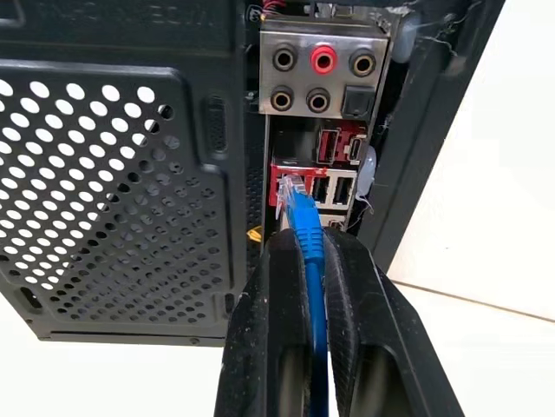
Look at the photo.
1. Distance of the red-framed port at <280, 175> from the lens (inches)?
About 5.0 in from the camera.
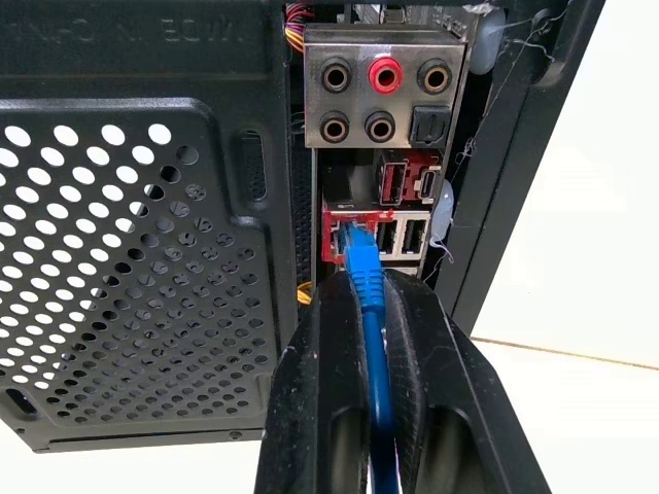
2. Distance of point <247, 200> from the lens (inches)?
About 4.3 in from the camera.
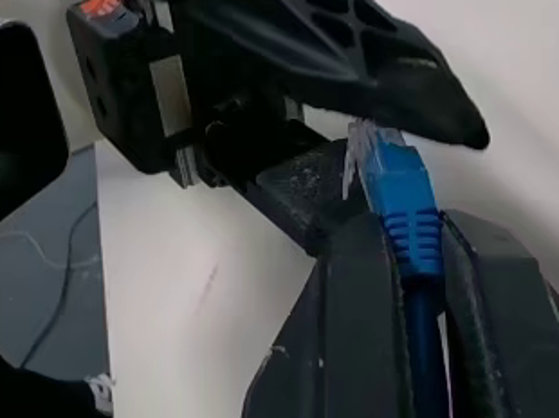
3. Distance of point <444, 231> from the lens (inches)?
About 3.5 in from the camera.
